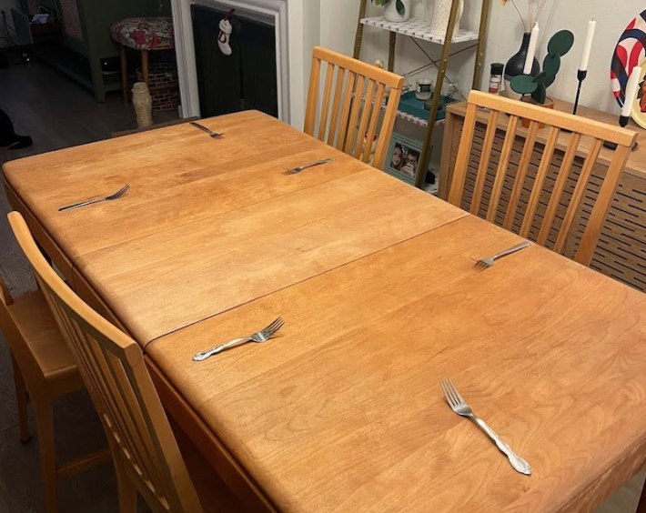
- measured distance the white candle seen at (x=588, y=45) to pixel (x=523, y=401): 4.8 feet
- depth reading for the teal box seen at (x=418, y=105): 12.5 feet
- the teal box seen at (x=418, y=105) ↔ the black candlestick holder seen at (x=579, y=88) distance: 2.8 feet
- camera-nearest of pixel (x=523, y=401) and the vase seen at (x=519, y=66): Pixel (x=523, y=401)
